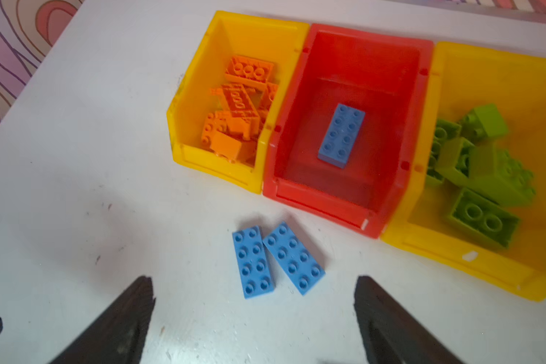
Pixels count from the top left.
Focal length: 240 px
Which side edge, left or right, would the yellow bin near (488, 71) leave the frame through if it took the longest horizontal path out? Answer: Left.
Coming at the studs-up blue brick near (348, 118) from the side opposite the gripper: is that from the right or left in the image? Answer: Right.
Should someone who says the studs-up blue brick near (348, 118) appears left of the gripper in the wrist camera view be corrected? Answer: Yes.
